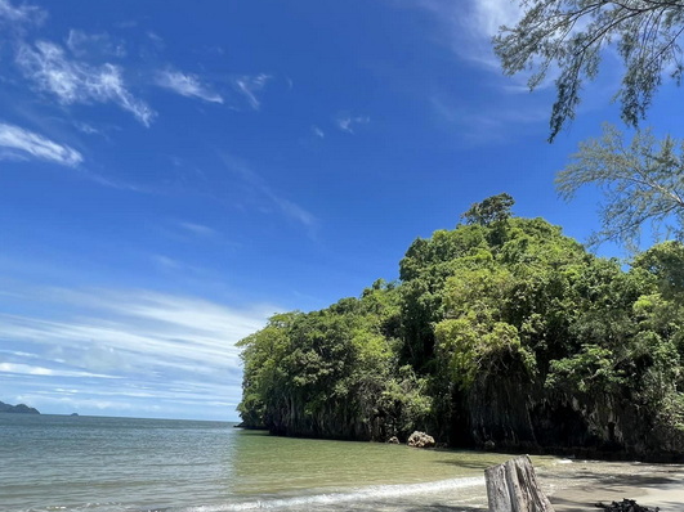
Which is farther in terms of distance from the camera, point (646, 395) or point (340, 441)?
point (340, 441)

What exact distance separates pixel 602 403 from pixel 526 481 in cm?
2112

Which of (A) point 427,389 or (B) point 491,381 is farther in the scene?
(A) point 427,389

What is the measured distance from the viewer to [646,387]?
64.3 ft

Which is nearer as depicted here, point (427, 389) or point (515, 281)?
point (515, 281)

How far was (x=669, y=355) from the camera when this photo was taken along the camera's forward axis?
19.2 meters

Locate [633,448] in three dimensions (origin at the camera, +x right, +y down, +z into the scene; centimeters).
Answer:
(1294, 856, 2105)

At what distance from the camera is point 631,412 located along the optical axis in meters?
20.7

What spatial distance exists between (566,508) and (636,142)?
9289mm

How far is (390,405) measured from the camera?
34.1m

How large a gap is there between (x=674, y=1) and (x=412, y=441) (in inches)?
1121

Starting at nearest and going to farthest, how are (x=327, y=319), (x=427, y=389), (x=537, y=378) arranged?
(x=537, y=378) → (x=427, y=389) → (x=327, y=319)

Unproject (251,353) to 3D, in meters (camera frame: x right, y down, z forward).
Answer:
(-9.15, 10.15, 52.60)

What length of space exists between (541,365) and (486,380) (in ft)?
10.3

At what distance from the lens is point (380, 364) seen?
3588 centimetres

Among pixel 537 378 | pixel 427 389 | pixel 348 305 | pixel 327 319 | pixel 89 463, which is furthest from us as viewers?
pixel 348 305

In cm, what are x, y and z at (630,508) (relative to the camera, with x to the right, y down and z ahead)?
(494, 434, 806)

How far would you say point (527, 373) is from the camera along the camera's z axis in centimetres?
2445

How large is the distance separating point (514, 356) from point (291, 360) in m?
19.9

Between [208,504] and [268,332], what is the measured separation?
3709 centimetres

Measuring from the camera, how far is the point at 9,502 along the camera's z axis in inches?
401

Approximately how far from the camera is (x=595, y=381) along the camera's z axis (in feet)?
67.2

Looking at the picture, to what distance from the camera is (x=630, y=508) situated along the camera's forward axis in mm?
8055
